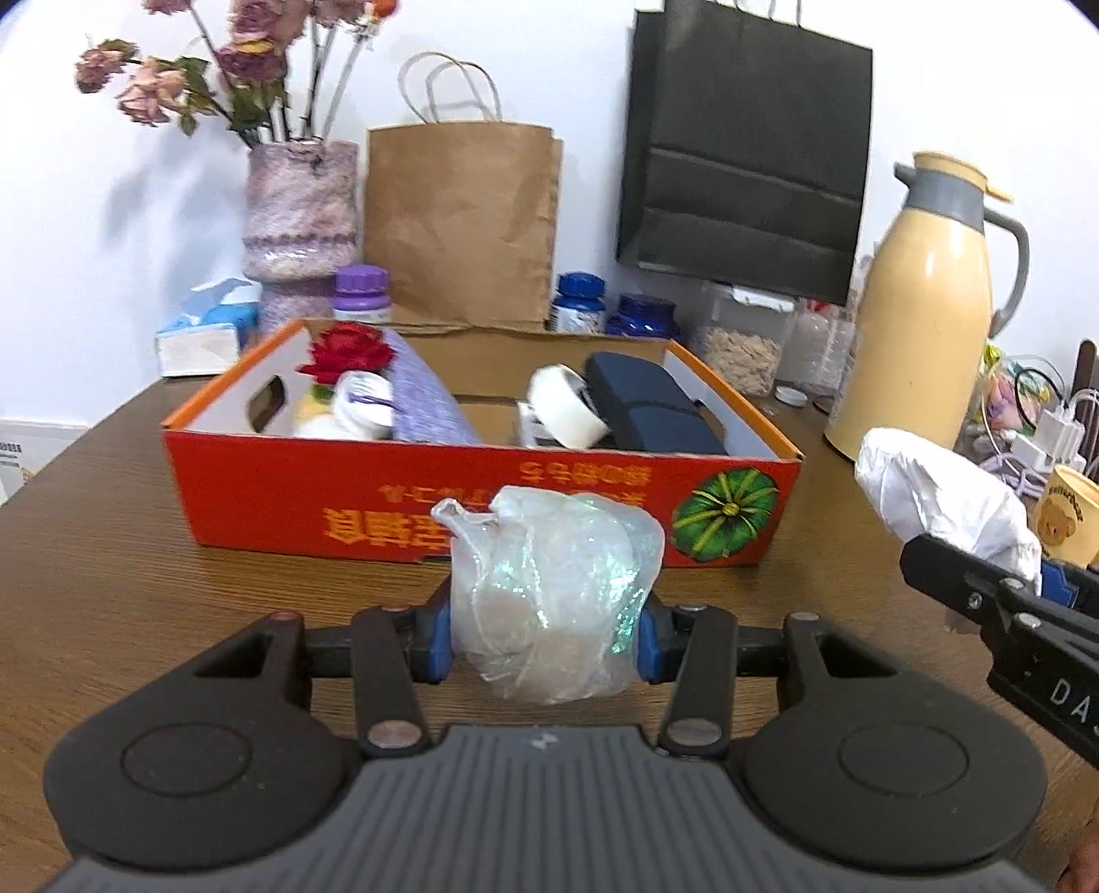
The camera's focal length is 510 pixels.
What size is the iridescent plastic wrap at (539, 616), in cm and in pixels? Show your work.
Real size ≈ 5.4 cm
Endpoints: (531, 702), (551, 491)
Size in pixels = √((551 - 531)² + (702 - 491)²) = 212 px
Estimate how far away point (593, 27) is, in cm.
43.6
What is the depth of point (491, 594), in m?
0.111
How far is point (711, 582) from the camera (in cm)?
25.9
